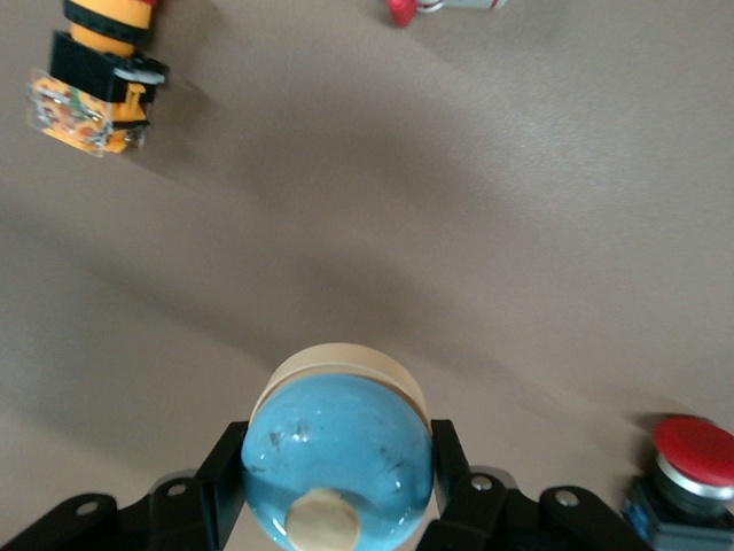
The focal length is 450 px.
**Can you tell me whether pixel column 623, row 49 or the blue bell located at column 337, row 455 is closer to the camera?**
blue bell located at column 337, row 455

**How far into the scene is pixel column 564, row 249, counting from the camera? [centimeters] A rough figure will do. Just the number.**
20

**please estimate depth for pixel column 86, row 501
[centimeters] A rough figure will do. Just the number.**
10

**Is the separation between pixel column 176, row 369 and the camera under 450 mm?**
yes

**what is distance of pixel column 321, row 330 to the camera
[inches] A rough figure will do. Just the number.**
9

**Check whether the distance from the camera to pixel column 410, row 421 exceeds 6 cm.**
yes

